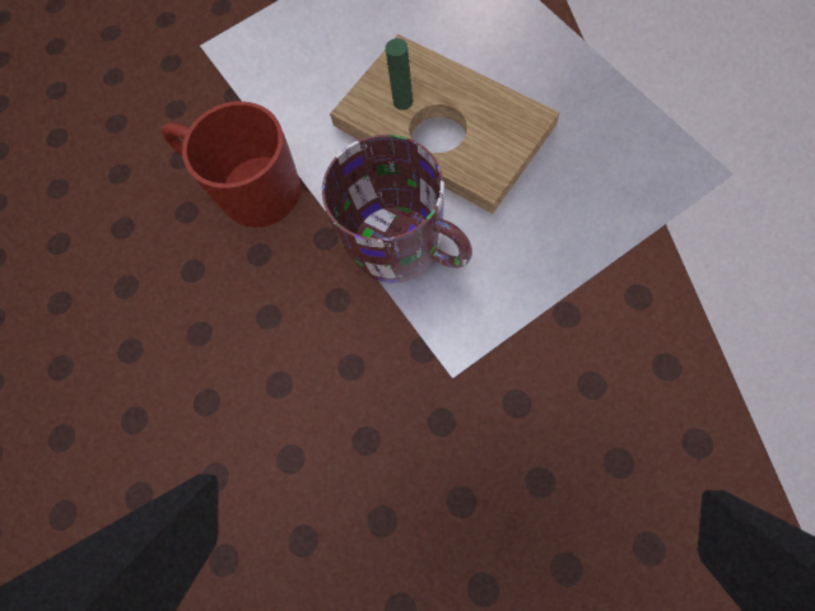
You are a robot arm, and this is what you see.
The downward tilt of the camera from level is 69 deg.
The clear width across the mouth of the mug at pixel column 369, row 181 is 0.08 metres.
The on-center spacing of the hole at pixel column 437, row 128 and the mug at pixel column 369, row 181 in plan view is 0.11 metres.
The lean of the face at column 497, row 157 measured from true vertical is 90 deg.
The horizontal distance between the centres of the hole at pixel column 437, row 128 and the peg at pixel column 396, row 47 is 0.04 metres.
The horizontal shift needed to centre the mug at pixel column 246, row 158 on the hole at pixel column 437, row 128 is 0.16 metres.
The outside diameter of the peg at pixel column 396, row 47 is 0.02 metres.
